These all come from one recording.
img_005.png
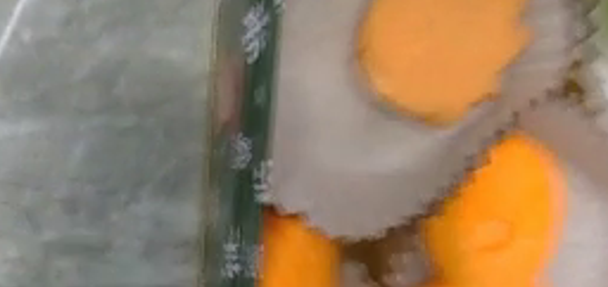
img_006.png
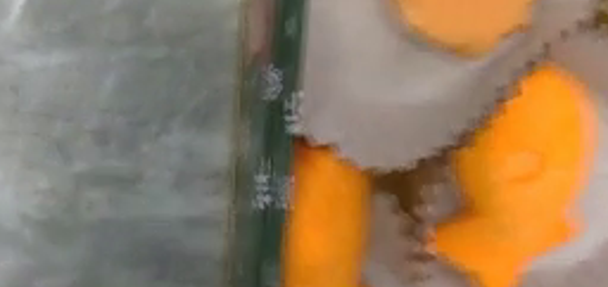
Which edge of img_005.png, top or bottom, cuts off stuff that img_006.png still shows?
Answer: bottom
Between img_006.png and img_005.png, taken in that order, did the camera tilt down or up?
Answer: up
